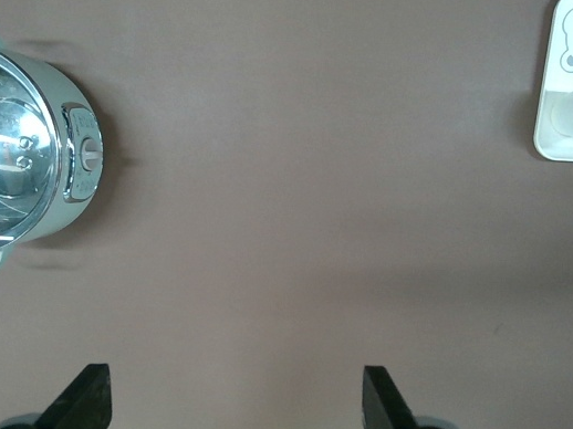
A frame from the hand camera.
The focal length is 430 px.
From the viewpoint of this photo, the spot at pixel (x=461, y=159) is 61 centimetres away.
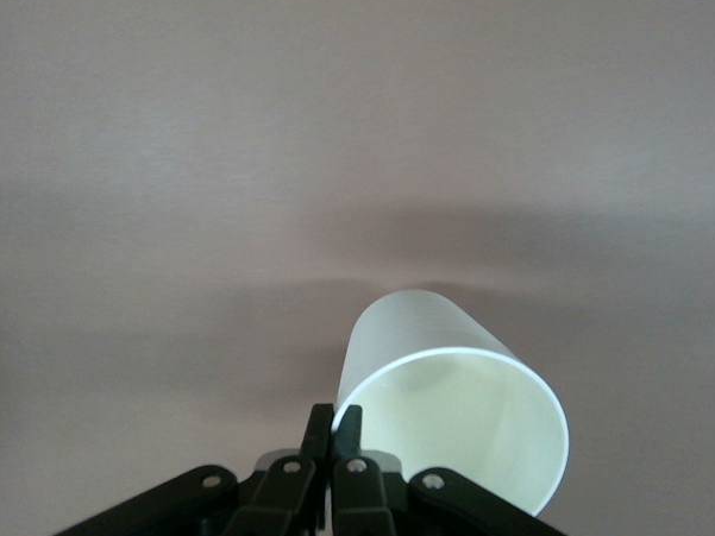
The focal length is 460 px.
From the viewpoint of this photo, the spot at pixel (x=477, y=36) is 23 centimetres away.
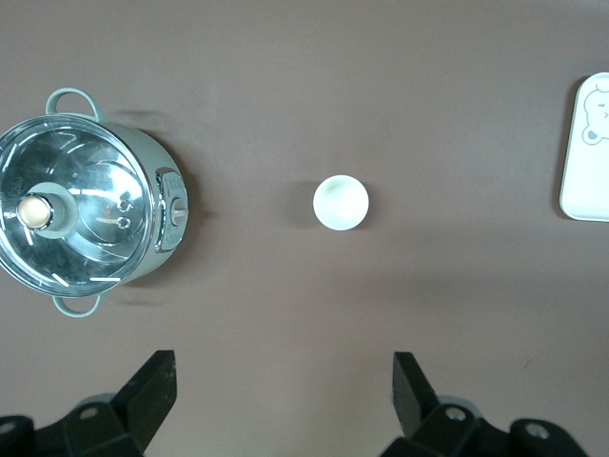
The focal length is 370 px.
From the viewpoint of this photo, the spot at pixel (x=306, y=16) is 56 centimetres away.
